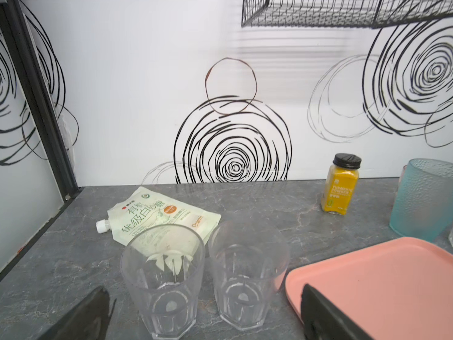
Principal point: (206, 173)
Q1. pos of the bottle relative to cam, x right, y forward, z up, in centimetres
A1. (24.9, 37.3, 0.4)

